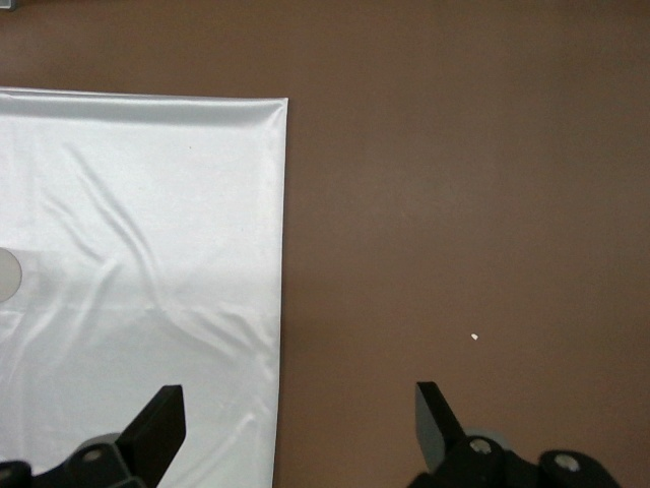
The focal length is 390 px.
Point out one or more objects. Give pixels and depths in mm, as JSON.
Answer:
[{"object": "cloth", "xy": [132, 203], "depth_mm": 607}, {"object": "small white crumb", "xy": [474, 337], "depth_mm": 604}]

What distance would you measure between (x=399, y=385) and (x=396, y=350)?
57 mm

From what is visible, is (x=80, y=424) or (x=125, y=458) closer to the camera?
(x=125, y=458)

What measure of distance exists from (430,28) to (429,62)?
5.0cm

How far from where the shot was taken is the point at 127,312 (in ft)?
2.014

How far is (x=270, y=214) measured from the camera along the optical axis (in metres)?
0.604

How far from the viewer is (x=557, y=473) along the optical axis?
0.303ft

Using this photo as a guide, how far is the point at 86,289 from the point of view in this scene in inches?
24.13

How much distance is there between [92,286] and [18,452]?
11.55 inches

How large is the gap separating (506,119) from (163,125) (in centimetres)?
52.2

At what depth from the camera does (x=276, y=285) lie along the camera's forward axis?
1.992ft

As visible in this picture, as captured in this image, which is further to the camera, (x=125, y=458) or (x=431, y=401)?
(x=431, y=401)

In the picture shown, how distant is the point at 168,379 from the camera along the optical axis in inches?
24.24

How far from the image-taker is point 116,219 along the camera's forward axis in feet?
1.994

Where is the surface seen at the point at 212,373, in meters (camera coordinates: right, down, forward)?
(-0.180, 0.200, 0.614)

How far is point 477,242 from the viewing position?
1.962 ft

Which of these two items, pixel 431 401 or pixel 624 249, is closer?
pixel 431 401

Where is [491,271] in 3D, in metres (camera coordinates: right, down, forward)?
(0.250, 0.040, 0.599)
